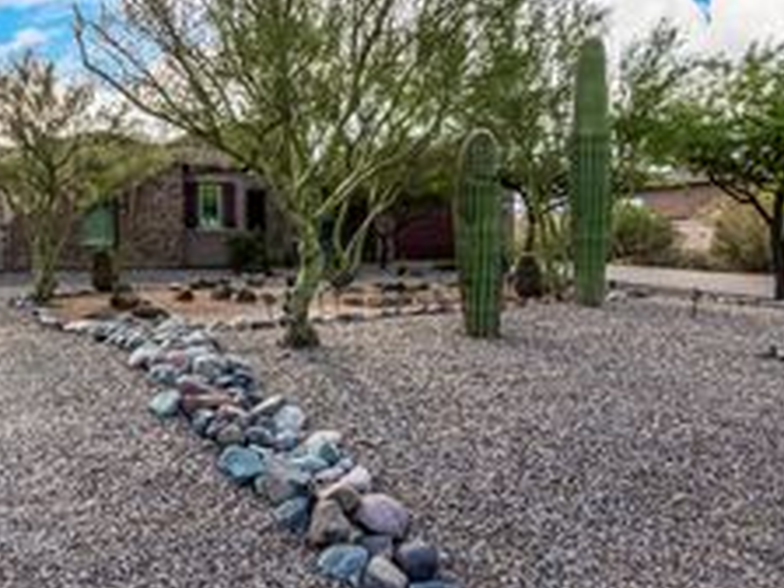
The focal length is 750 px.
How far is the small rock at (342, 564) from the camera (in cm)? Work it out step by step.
Edges: (316, 561), (368, 561)
Physical size ≈ 18.1 cm
Size in the image = 368 − 316 = 52 px
Depth = focal length × physical size / size in the image = 750 × 18.1 / 52 = 261.1 cm
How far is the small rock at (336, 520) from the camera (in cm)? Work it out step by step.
Edges: (306, 533), (360, 533)
Physical size ≈ 20.1 cm
Size in the image = 360 − 306 = 54 px
Depth = focal length × physical size / size in the image = 750 × 20.1 / 54 = 279.2 cm
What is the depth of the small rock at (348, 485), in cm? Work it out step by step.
Edges: (320, 499), (367, 468)
Physical size ≈ 23.2 cm
Size in the image = √((367 − 320)² + (499 − 468)²) = 56 px
Depth = focal length × physical size / size in the image = 750 × 23.2 / 56 = 310.7 cm
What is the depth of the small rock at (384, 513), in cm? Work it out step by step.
Edges: (351, 515), (410, 515)
Physical size ≈ 22.2 cm
Size in the image = 410 − 351 = 59 px
Depth = focal length × physical size / size in the image = 750 × 22.2 / 59 = 282.2 cm
